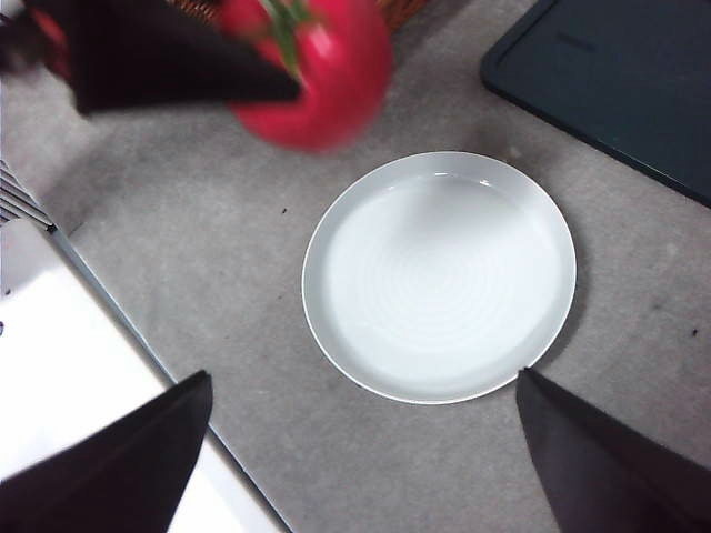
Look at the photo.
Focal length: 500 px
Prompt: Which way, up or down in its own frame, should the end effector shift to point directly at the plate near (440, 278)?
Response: down

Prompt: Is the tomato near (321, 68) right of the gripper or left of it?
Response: left

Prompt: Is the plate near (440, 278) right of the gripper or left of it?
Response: right

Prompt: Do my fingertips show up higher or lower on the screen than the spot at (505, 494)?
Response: higher

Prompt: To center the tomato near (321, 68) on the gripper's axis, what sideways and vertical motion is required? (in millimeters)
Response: 17 mm left, 73 mm up

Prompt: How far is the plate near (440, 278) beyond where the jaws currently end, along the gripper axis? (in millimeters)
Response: 220 mm

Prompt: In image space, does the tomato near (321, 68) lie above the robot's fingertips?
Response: yes

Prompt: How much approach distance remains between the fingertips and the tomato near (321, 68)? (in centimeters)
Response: 9.6 cm

